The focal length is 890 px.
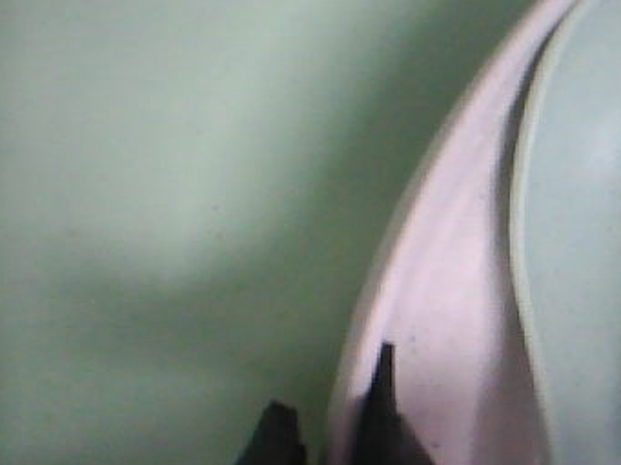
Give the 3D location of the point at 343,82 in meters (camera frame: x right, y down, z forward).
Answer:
(0.006, -0.027, 0.161)

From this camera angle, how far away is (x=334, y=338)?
0.158m

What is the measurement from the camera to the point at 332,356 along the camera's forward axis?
0.157 metres

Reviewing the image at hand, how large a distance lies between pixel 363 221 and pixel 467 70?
39 mm

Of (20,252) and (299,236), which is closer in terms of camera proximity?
(20,252)

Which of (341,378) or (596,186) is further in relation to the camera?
(596,186)

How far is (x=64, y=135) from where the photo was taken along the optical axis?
0.443ft

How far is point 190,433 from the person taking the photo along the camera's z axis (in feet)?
0.468

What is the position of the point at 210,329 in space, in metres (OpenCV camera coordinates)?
(-0.016, 0.016, 0.146)

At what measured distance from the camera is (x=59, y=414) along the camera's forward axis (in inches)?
5.21

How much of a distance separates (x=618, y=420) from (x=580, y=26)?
73 millimetres

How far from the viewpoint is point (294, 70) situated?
0.513 feet

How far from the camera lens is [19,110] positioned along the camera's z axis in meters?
0.131

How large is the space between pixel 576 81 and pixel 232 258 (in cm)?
6.6

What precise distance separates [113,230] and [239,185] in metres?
0.023

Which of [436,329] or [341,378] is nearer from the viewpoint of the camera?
[341,378]

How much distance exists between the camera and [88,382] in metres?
0.135

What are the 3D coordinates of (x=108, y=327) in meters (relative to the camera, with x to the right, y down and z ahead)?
(-0.031, 0.014, 0.137)

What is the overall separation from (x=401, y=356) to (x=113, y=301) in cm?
4.6

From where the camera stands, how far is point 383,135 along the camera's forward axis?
16.5 centimetres
